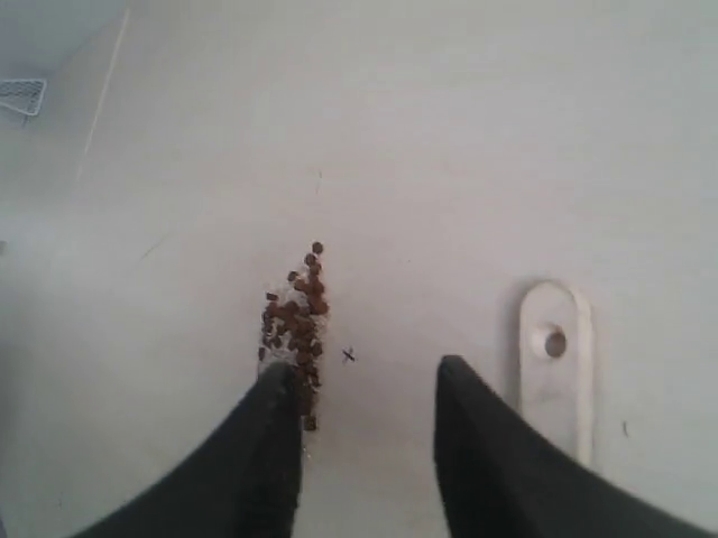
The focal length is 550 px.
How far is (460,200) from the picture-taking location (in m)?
0.265

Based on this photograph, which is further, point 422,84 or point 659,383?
point 422,84

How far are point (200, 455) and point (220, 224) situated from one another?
37.1 cm

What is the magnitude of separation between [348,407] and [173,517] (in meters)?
0.227

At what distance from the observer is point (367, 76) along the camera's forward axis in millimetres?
344

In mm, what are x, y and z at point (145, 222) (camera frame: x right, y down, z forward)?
(-212, -25, 555)

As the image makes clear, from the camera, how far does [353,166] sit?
0.333 metres

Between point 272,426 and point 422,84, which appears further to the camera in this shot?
point 422,84

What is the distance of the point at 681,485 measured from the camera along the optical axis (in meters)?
0.174

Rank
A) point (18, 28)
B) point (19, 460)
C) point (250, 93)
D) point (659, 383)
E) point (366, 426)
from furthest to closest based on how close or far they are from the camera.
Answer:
point (18, 28) > point (19, 460) > point (250, 93) > point (366, 426) > point (659, 383)

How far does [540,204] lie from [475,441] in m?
0.166

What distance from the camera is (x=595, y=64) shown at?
0.230 metres

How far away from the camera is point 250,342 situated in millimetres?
367

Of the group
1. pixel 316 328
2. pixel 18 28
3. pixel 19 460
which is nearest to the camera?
pixel 316 328

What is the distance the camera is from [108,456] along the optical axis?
0.479m

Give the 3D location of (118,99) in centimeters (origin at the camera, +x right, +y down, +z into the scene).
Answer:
(-31.6, -19.6, 73.8)

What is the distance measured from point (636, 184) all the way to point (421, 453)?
14.3 cm

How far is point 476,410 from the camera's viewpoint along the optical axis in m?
0.093

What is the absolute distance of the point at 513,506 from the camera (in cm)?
6.7

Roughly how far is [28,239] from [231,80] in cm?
60.3

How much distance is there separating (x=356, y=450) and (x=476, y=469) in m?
0.201

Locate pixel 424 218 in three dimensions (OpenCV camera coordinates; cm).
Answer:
(3.4, -1.5, 28.0)

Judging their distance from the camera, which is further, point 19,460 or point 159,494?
point 19,460
